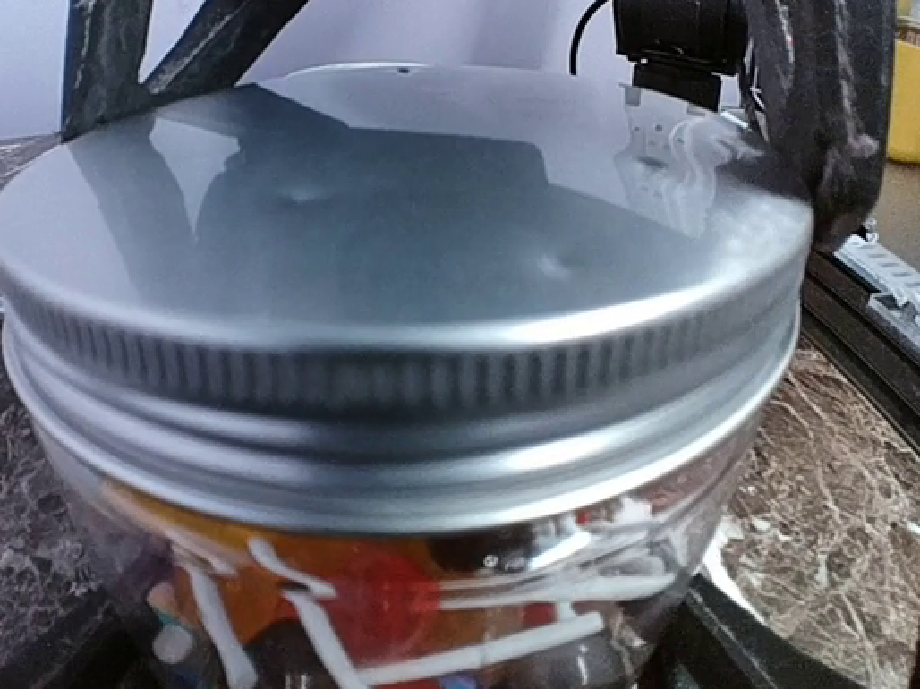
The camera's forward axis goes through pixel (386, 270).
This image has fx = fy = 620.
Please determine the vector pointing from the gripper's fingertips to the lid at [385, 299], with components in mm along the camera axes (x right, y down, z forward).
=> -3, -52, -53
